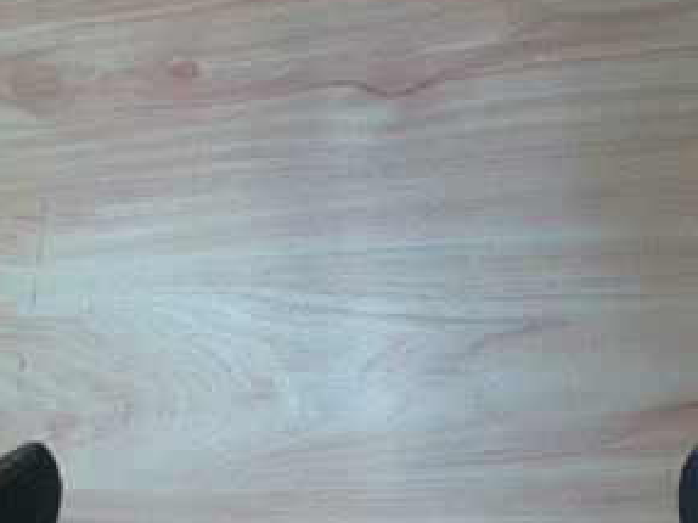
Work out how far pixel (49, 3) is from the camera's viewpoint. Measure in cm.
30

how far away is pixel (62, 361) from the camera in this shot
Measure in cm.
32

Depth reading at pixel (66, 458) (cm)?
33

Roughly how far is pixel (62, 361) from pixel (66, 458) in the actual scene (cm)?
3

Is it more than 11 centimeters from the camera to pixel (604, 402)? Answer yes or no.
Yes.

Tell me how far into the scene pixel (327, 171) sits, measured from the camera. Measure in cm.
28

How far is pixel (285, 422) from where the picture was taken (cm)?
29

